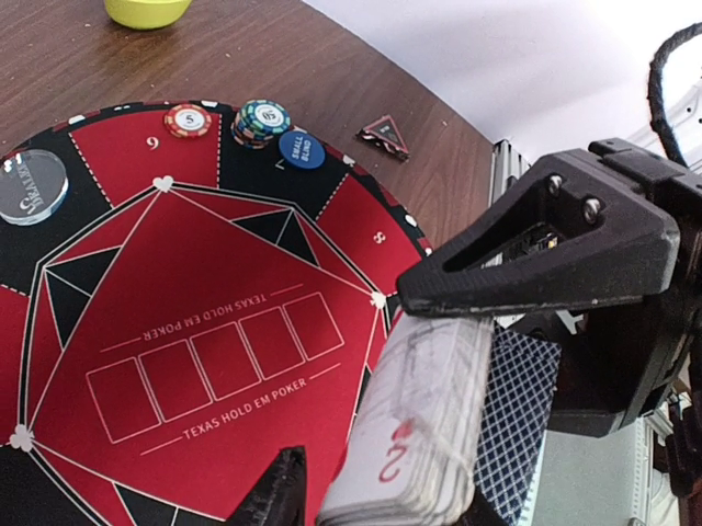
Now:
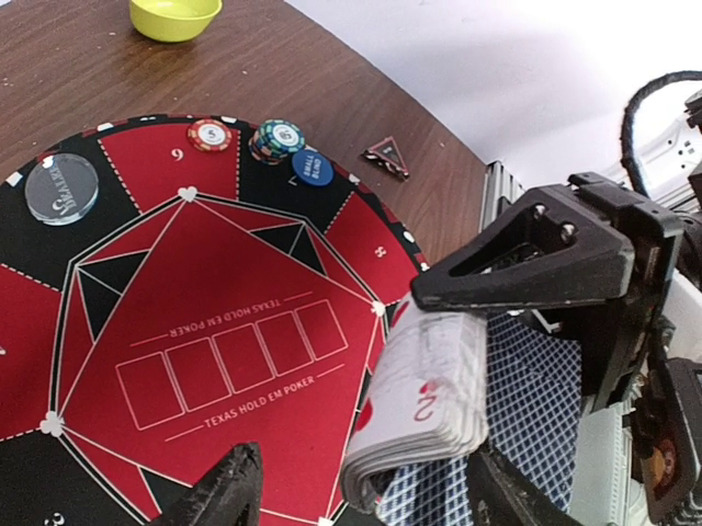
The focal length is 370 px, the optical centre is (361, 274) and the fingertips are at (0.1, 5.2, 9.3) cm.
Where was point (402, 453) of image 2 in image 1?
[368, 519]
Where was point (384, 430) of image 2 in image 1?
[350, 488]
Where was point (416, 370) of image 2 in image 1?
[393, 406]
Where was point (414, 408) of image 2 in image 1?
[381, 461]
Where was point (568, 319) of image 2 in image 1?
[595, 319]
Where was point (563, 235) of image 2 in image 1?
[586, 212]
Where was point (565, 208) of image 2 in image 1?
[588, 179]
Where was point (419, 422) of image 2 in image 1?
[383, 483]
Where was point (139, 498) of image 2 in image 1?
[115, 516]
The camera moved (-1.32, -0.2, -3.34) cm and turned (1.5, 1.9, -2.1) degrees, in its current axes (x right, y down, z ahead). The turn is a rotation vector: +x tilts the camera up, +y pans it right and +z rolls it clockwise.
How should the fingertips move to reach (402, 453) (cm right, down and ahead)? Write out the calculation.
Match in image 1: (368, 519)
Lens distortion: too large to triangulate
Depth: about 8.6 cm
Right of the camera: about 1.0 cm
Down from the camera: about 4.5 cm
Offset = (right, down, depth) - fingertips = (1.0, 4.5, 8.6) - (0.1, 5.2, 9.3) = (0.9, -0.7, -0.7) cm
Would the fingertips close on that exact spot? yes
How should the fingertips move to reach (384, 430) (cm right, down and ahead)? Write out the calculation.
Match in image 1: (350, 488)
Lens distortion: large, but it mostly cancels out here
With the camera's turn undone = (350, 488) rotated by (-1.5, -1.9, 2.1) degrees = (329, 501)
Disparity in y = 501 - 430 = 71 px
Pixels from centre = 501 - 274 = 227 px
Depth = (focal length * move down - pixels from centre * move ahead) / disparity = (370 * (-0.2) - 227 * (-3.34)) / 71 = (-74 - (-758.18)) / 71 = 684.18 / 71 = 9.6 cm
Right of the camera: about 0.6 cm
Down from the camera: about 4.3 cm
Offset = (right, down, depth) - fingertips = (0.6, 4.3, 9.6) - (0.1, 5.2, 9.3) = (0.5, -0.9, 0.3) cm
Would the fingertips close on that exact spot? maybe
